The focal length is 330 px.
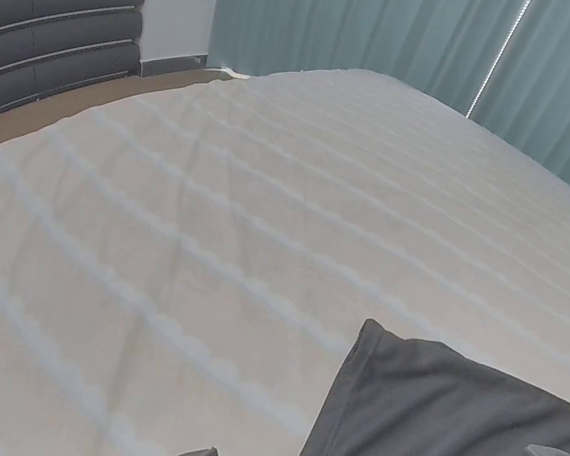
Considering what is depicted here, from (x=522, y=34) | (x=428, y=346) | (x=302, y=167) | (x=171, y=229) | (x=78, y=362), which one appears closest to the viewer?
(x=78, y=362)

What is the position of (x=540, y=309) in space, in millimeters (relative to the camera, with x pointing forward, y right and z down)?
(341, 333, 97)

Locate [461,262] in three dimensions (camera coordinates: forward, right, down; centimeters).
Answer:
(37.9, 22.2, 3.9)

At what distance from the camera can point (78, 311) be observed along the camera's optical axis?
24.4 centimetres

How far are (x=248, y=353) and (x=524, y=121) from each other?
150.3 cm

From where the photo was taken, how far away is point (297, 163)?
1.578 ft

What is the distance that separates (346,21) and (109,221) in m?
1.624

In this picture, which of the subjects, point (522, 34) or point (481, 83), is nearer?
point (522, 34)

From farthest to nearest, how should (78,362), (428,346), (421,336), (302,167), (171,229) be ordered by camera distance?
(302,167), (171,229), (421,336), (428,346), (78,362)

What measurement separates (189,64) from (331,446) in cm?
239.6

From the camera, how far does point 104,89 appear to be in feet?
5.717

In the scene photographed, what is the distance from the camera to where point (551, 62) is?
1016 millimetres

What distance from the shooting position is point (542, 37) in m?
1.005

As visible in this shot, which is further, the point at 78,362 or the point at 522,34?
the point at 522,34

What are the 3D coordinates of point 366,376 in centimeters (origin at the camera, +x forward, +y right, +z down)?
(23.2, 6.0, 11.3)

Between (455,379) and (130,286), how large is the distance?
0.941ft

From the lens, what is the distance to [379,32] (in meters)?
1.441

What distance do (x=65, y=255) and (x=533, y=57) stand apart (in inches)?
62.40

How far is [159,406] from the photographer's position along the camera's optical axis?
20.1 cm

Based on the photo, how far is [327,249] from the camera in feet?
1.145

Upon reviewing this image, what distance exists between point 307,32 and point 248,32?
0.417 metres

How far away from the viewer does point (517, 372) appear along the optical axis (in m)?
0.256

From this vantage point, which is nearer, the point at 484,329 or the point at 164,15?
the point at 484,329
